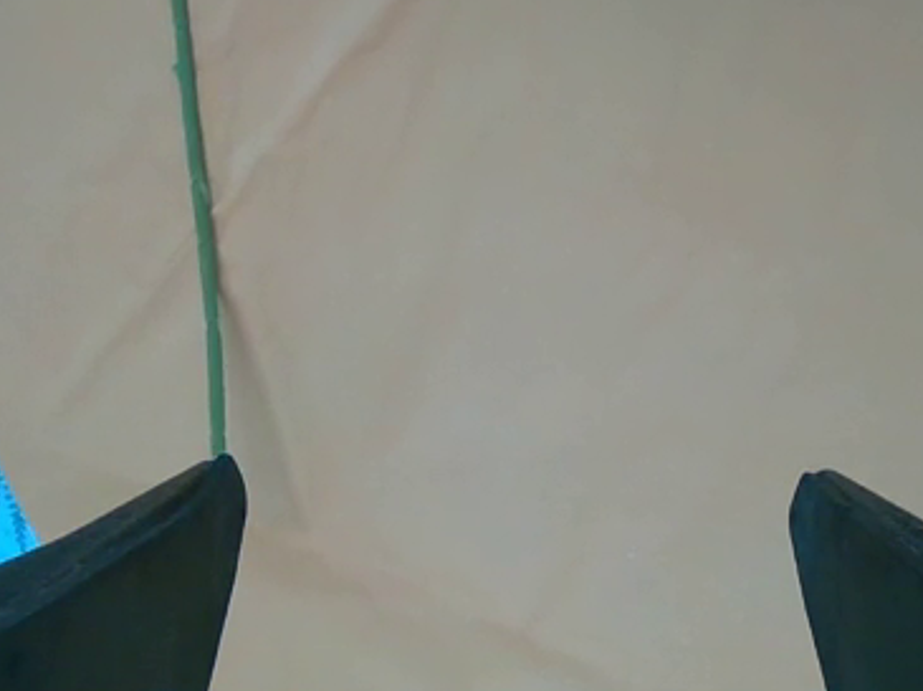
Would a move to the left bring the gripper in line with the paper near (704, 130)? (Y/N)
N
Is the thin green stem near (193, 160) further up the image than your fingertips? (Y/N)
Y
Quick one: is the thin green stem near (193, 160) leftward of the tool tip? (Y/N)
Y
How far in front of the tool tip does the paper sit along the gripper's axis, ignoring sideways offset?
About 5.6 inches
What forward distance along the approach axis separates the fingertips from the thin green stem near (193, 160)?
About 8.0 inches
